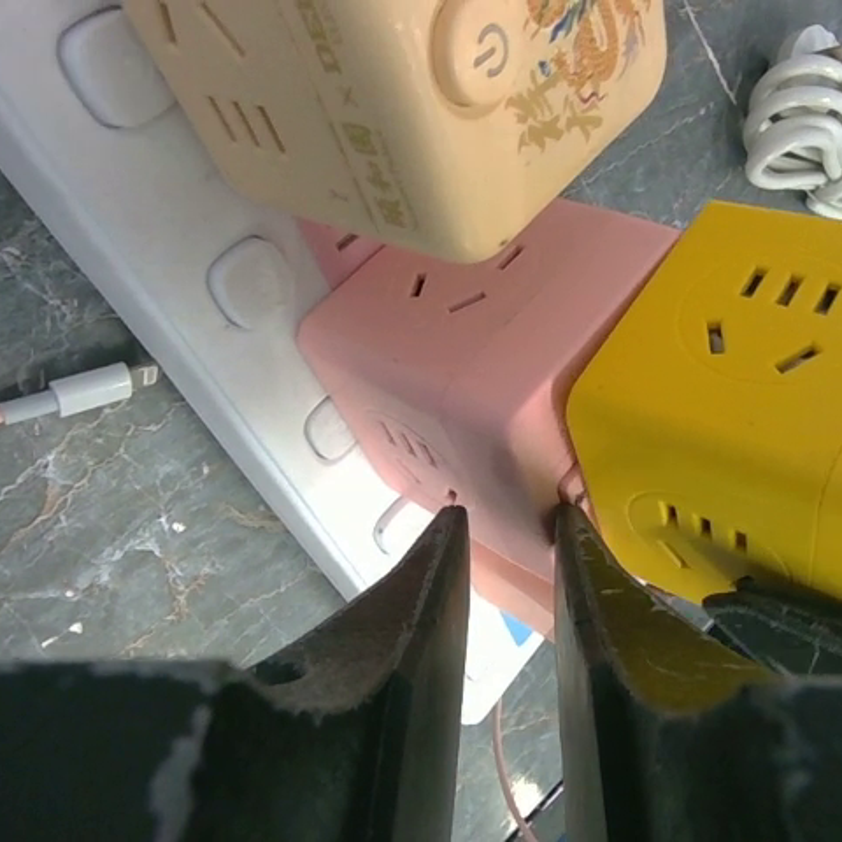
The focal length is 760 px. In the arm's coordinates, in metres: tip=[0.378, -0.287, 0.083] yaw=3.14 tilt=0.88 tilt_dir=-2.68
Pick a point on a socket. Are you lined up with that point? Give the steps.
Socket: pixel (784, 395)
Where the gripper would land, going straight down: (432, 477)
Error right in the picture ~ 0.017 m
Error up in the picture ~ 0.036 m
Picture right, in the arm's axes = (cos(yaw), sin(yaw)) = (cos(3.14), sin(3.14)) = (-1.000, 0.002)
Picture up, in the arm's axes = (-sin(yaw), cos(yaw)) = (-0.002, -1.000)
Move = error right * picture right + error up * picture up = 0.017 * (-1.000, 0.002) + 0.036 * (-0.002, -1.000) = (-0.017, -0.036) m
Goal = tip + move = (0.378, -0.287) + (-0.017, -0.036) = (0.361, -0.323) m
Distance to move = sqrt((-0.017)**2 + (-0.036)**2) = 0.040 m
Lined up (within 0.02 m)? 0.040 >= 0.02, so no
